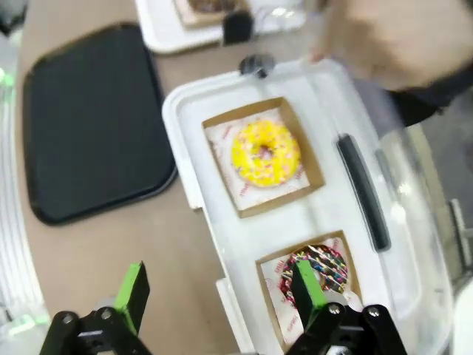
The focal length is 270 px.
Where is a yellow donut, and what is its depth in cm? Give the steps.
Location: (270, 169)
Edge pixels: (246, 127), (285, 181)
Span in the image = sqrt((285 - 246)^2 + (181 - 127)^2) = 67 px
Real span ≈ 9.0 cm
Depth = focal length * real span / span in the image = 270 * 9.0 / 67 = 36.3 cm
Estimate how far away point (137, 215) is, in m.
0.361
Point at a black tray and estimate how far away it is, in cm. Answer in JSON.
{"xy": [99, 154], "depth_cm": 37.2}
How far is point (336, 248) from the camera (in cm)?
34.2
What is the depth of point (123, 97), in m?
0.392
